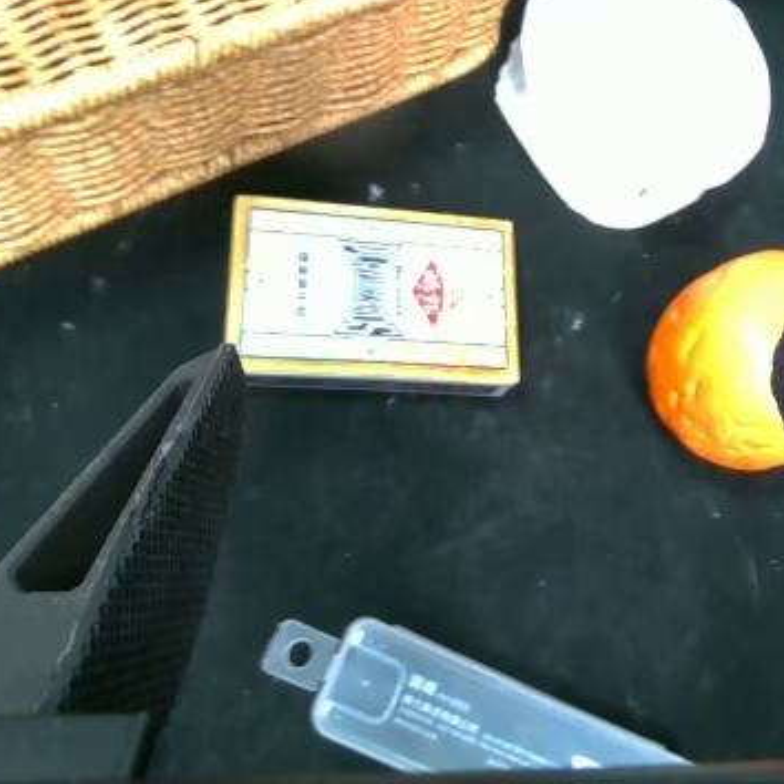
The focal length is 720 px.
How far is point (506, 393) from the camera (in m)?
0.257
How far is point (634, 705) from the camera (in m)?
0.237
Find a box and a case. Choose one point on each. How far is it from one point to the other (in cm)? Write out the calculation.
Box: at (373, 295), depth ≈ 23.9 cm
Case: at (466, 707), depth ≈ 21.5 cm
Difference in the image plane ≈ 13.0 cm
Depth difference = 23.9 - 21.5 = 2.4 cm
Total distance = √(difference in the image plane² + depth difference²) = √(13.0² + 2.4²) = 13.2 cm
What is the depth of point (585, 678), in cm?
23.6
